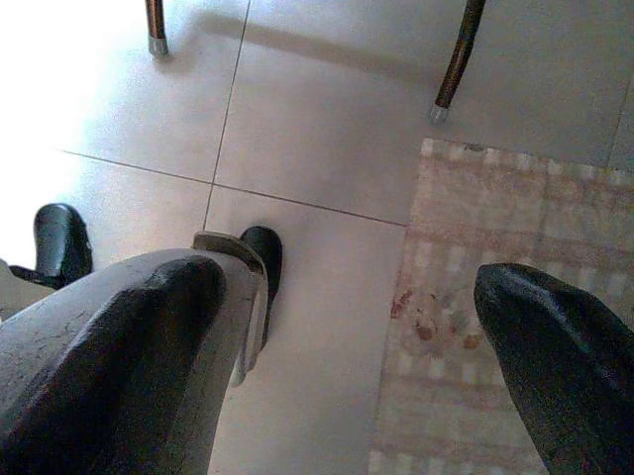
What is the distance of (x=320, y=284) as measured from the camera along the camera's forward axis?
0.615m

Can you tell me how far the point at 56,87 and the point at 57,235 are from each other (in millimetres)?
214

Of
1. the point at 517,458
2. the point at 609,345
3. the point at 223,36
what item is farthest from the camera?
the point at 517,458

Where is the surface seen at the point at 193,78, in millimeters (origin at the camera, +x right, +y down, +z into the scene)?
(-180, -225, 583)

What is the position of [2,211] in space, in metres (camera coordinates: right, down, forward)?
(-0.460, -0.031, 0.584)

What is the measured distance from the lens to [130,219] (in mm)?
593

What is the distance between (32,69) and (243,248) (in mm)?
489

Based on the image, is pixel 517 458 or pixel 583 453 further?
pixel 517 458

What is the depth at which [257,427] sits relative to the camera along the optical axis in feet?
2.041

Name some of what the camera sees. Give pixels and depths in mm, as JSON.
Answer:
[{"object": "rug", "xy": [443, 287], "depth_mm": 626}]

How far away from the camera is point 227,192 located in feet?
1.957

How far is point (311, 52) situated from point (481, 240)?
15.10 inches

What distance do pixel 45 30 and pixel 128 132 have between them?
0.182 metres

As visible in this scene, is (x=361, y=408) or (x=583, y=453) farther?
(x=361, y=408)

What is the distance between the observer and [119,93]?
22.90 inches

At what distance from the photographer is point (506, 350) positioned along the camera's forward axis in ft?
0.288

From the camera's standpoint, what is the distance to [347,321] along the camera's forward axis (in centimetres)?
62.2

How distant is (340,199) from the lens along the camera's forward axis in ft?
1.988
